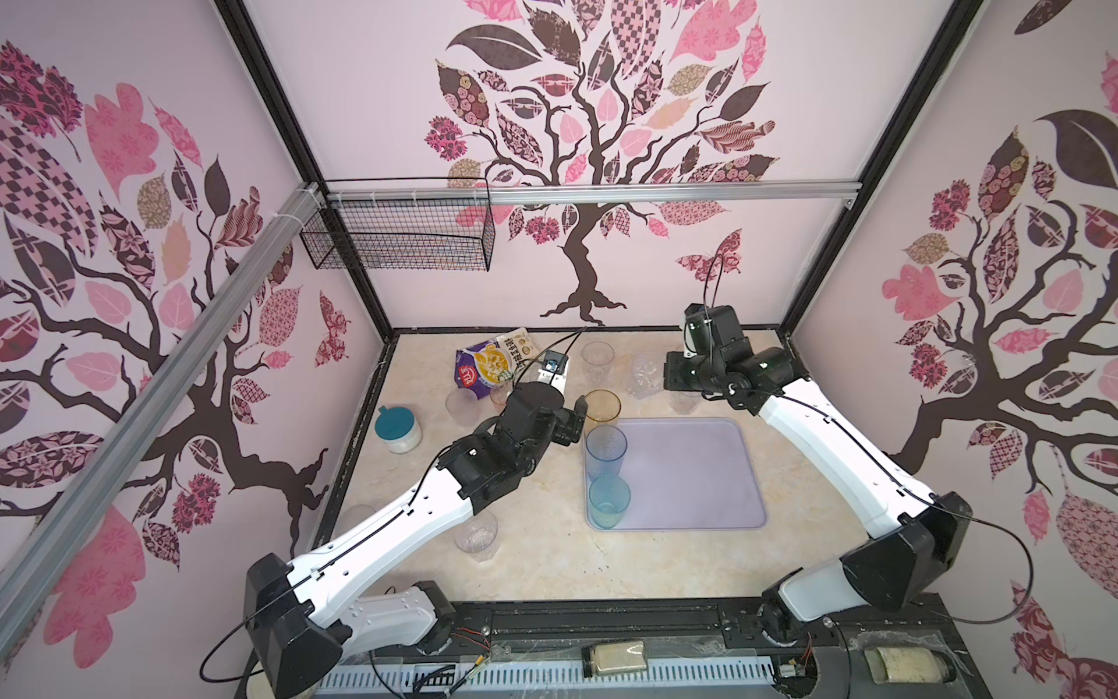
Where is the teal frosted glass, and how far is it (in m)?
(609, 496), 0.888 m
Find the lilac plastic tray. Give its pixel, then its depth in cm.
(693, 476), 92.5 cm
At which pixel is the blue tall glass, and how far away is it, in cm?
(606, 444), 90.1 cm
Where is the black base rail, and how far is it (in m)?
(477, 628), 0.761 m
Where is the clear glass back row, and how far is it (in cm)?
(598, 355), 113.7 cm
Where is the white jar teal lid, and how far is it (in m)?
(395, 425), 0.951 m
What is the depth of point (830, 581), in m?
0.548
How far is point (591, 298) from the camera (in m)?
1.210
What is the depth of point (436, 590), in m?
0.686
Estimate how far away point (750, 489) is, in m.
0.930
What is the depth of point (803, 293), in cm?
115.7
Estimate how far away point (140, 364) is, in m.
0.555
